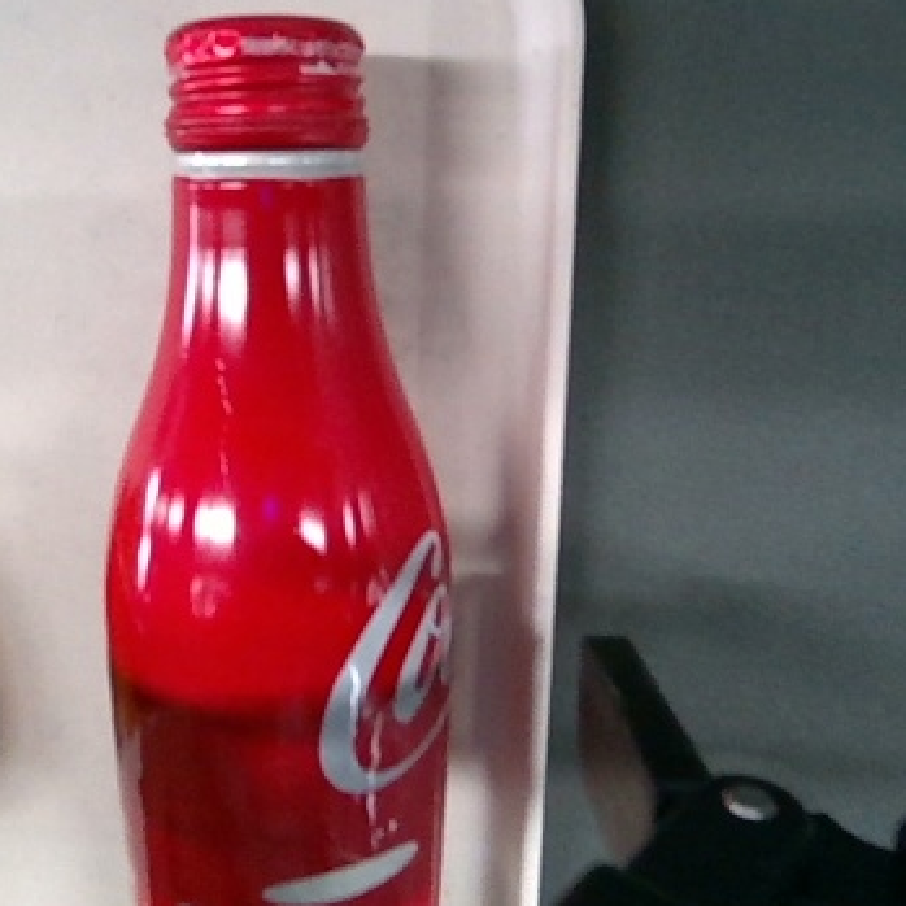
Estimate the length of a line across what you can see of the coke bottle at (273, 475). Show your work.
Physical size ≈ 4.3 cm
Edges: (123, 475), (432, 475)
Size in pixels = 432 − 123 = 309 px
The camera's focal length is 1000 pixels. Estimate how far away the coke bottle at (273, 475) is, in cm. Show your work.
Distance = focal length × physical size ÷ size in pixels = 1000 × 4.3 ÷ 309 = 13.9 cm
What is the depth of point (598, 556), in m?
0.180
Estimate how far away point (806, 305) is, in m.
0.171
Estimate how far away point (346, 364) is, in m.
0.133
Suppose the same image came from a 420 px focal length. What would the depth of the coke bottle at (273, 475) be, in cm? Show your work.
Distance = focal length × physical size ÷ size in pixels = 420 × 4.3 ÷ 309 = 5.8 cm
